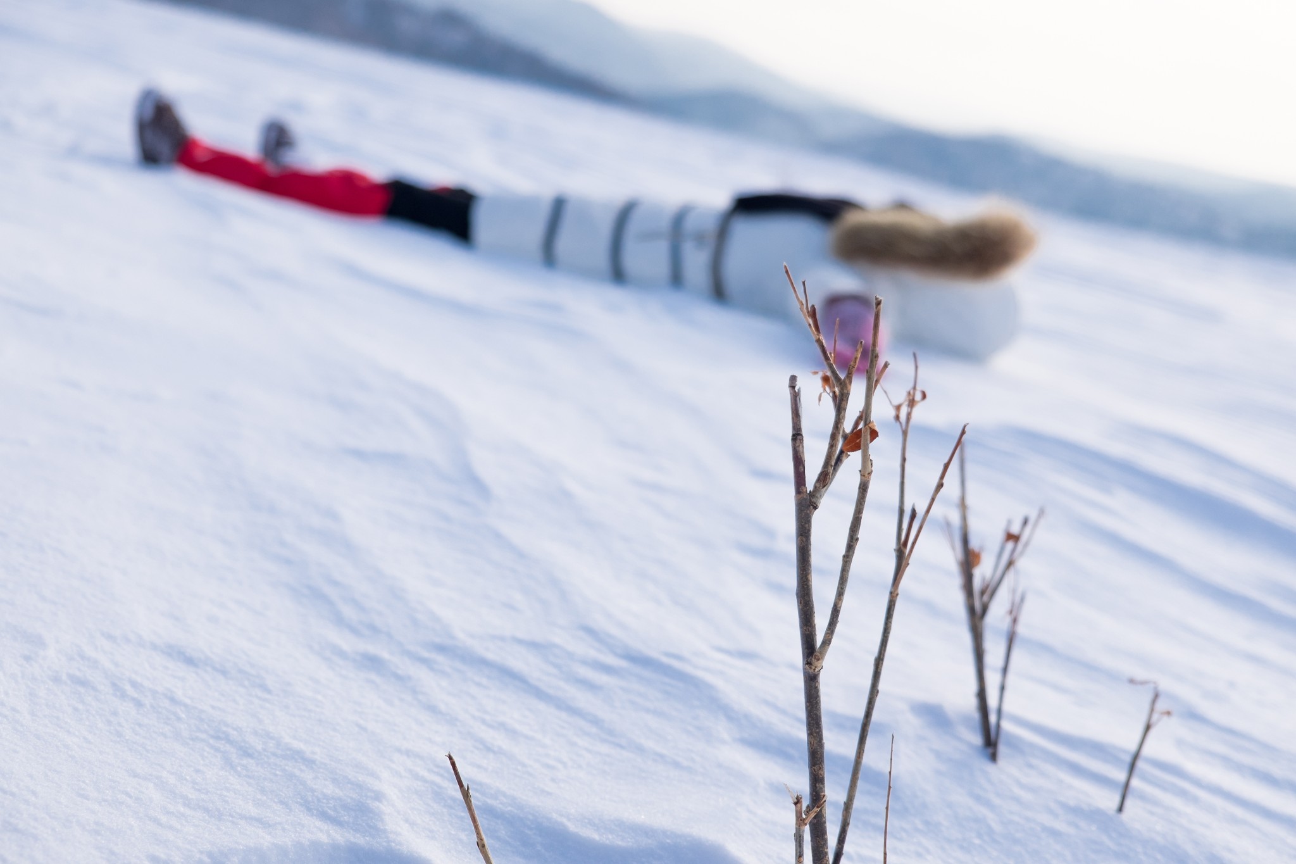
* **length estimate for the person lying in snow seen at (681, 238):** 6 feet
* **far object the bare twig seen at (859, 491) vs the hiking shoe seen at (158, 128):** the hiking shoe
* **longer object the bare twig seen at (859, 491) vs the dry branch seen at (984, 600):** the dry branch
